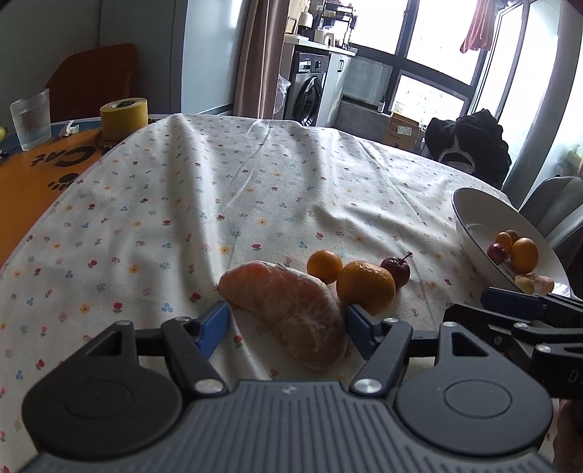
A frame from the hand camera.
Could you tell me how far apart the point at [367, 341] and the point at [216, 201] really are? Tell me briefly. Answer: From the point at [367, 341] to the point at [216, 201] it is 189 mm.
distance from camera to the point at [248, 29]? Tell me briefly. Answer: Along the camera's viewing axis, the point at [248, 29] is 824 mm out.
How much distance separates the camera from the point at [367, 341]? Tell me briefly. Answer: The estimated depth of the point at [367, 341] from the camera is 105 mm.
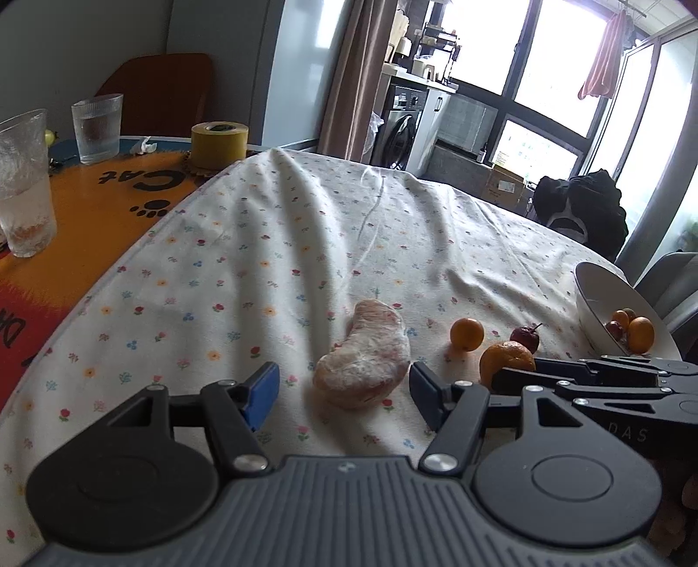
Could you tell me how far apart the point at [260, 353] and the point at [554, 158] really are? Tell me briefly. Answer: From the point at [260, 353] to the point at [554, 158] it is 2906 mm.
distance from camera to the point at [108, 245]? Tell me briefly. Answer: Along the camera's viewing axis, the point at [108, 245] is 227 mm out.
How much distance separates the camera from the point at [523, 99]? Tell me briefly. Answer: The estimated depth of the point at [523, 99] from the camera is 2022 mm.
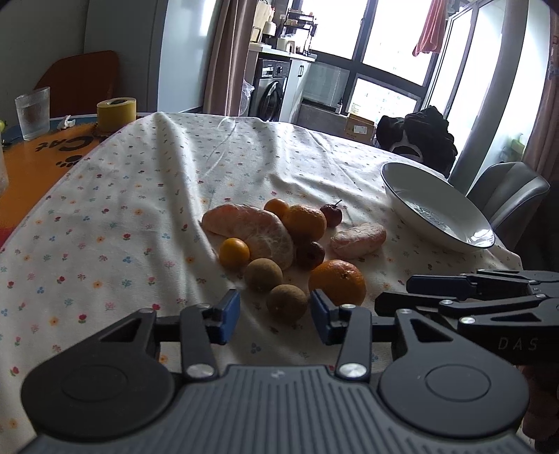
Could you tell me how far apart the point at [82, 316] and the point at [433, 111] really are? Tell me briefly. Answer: From the point at [82, 316] to the point at [433, 111] it is 1467 mm.
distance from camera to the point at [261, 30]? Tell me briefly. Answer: Along the camera's viewing axis, the point at [261, 30] is 1360 mm out.
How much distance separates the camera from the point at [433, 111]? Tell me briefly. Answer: The estimated depth of the point at [433, 111] from the camera is 1043 mm.
